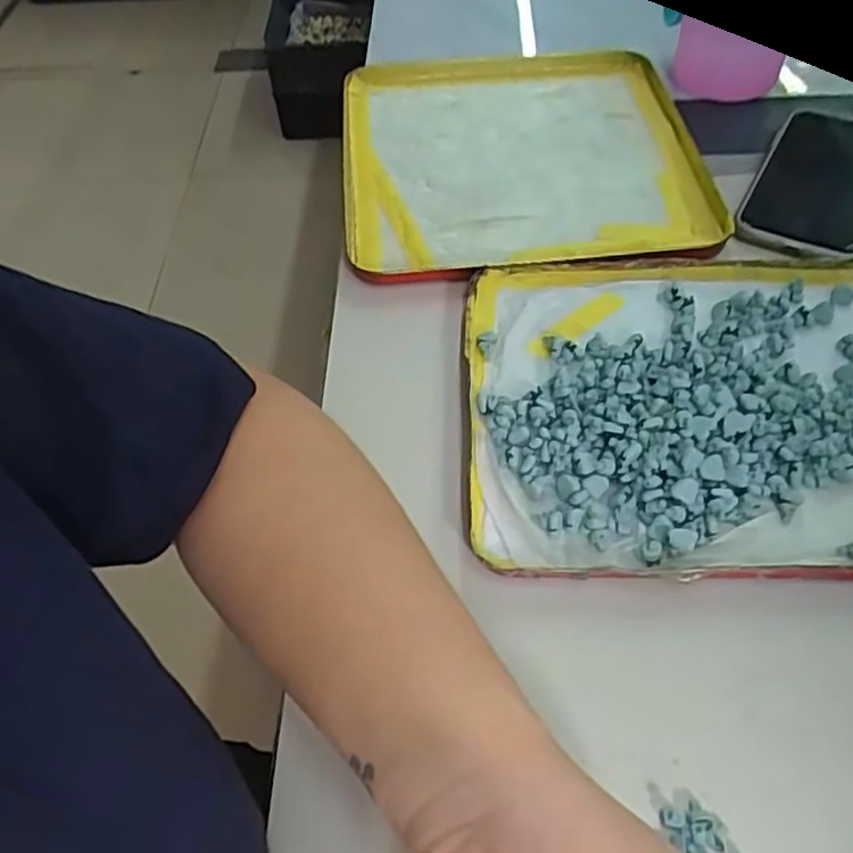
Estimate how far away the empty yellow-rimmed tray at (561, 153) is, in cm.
53.8
